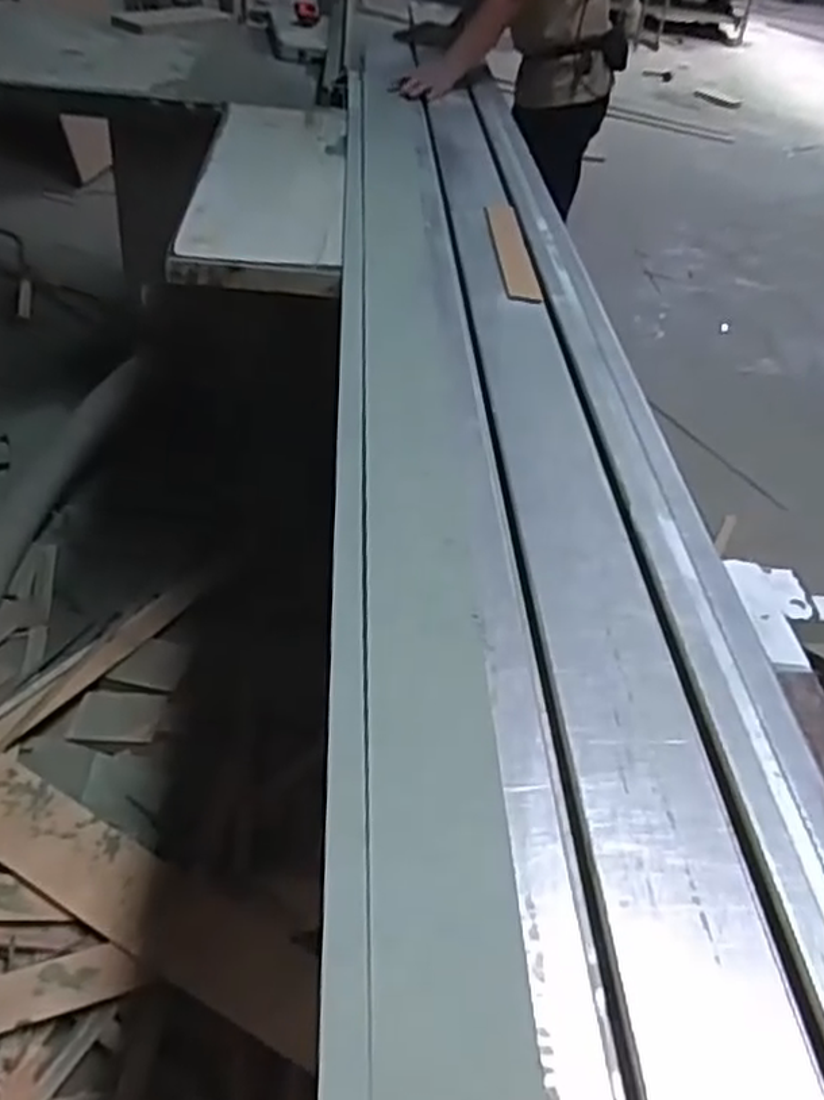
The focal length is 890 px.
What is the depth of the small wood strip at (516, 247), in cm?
148.4
